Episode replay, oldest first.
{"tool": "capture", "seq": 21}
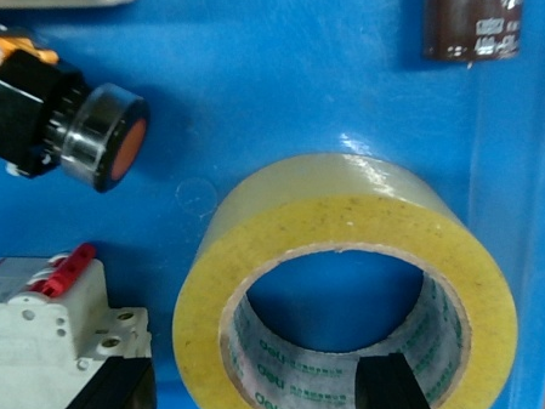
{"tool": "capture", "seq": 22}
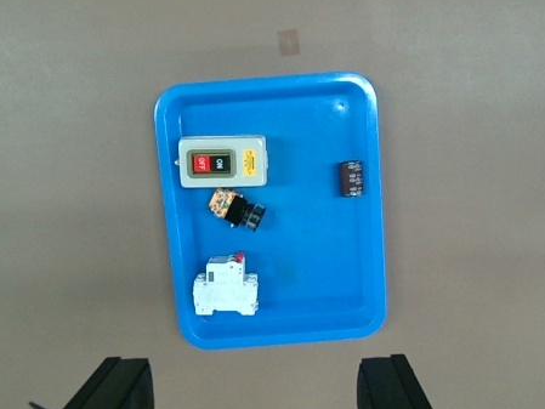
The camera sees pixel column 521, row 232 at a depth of 60 cm.
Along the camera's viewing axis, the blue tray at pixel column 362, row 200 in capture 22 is 58 cm out.
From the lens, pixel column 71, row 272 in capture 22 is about 62 cm away.
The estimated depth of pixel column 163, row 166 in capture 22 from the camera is 56 cm.
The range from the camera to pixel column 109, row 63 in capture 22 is 57 cm.
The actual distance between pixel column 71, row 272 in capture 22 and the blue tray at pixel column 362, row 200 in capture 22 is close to 39 cm.
